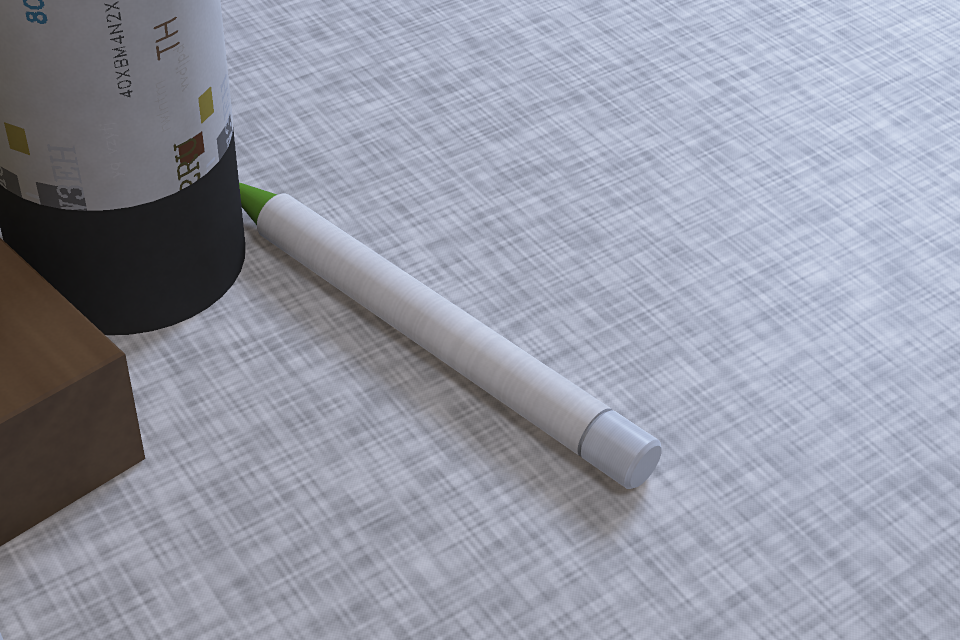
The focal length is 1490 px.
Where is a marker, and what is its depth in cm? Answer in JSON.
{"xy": [457, 338], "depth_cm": 35.4}
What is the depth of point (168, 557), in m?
0.320
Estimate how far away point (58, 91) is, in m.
0.318
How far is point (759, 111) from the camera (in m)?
0.445
